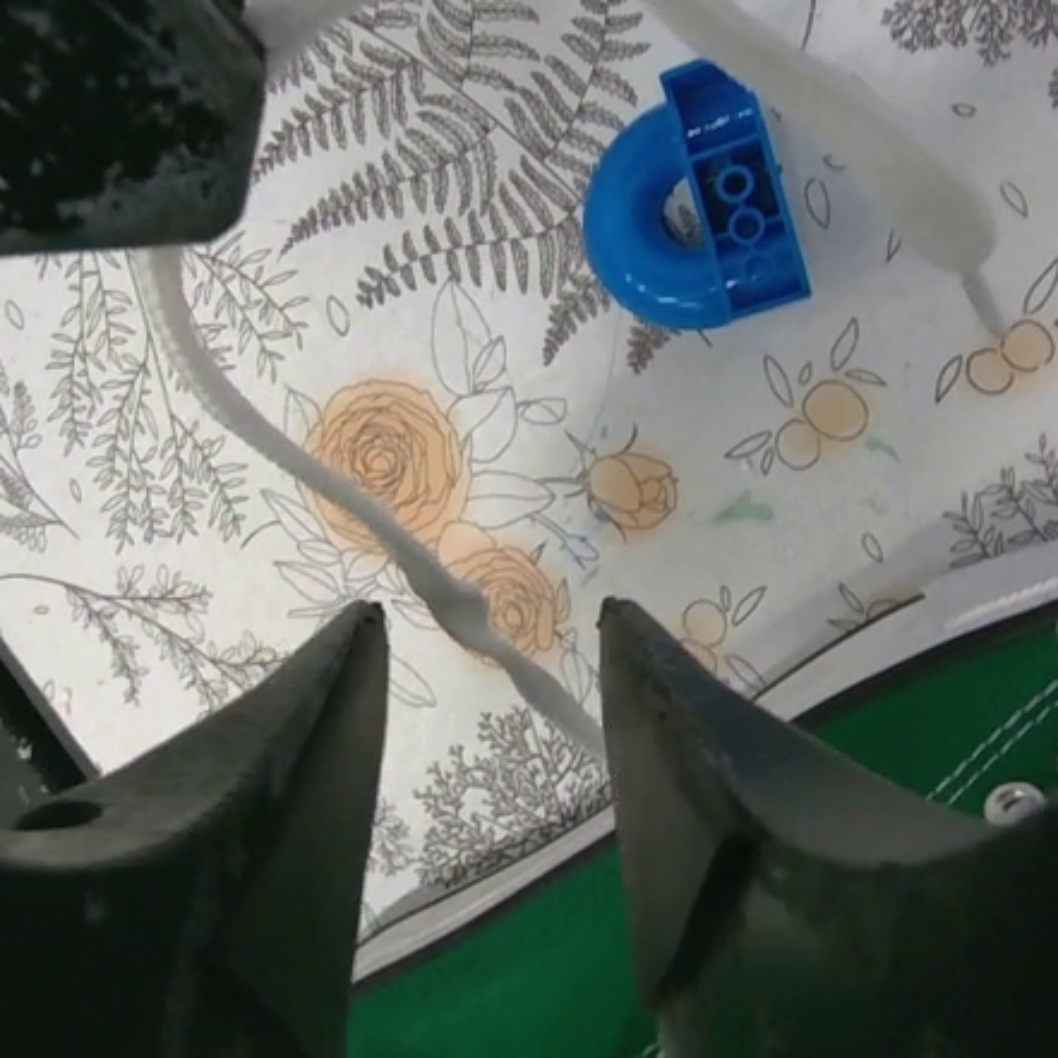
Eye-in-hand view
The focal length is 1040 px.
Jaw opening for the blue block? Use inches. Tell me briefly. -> Approximately 1.5 inches.
